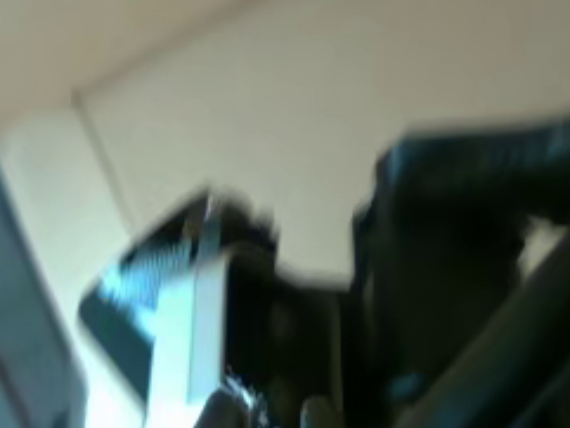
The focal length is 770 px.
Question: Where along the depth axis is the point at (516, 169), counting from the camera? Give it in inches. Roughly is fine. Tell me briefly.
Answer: Measured from the camera, the point at (516, 169) is 8 in away.

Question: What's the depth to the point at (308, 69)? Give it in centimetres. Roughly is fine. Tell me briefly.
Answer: The point at (308, 69) is at a depth of 90 cm.

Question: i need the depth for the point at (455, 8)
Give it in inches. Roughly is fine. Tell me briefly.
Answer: From where the picture was taken, the point at (455, 8) is about 34 in away.

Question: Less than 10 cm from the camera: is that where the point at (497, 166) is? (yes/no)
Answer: No.

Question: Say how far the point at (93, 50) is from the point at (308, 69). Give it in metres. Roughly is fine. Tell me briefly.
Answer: The point at (93, 50) and the point at (308, 69) are 0.25 m apart.

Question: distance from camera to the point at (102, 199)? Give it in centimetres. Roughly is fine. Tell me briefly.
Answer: The distance between the lens and the point at (102, 199) is 95 cm.

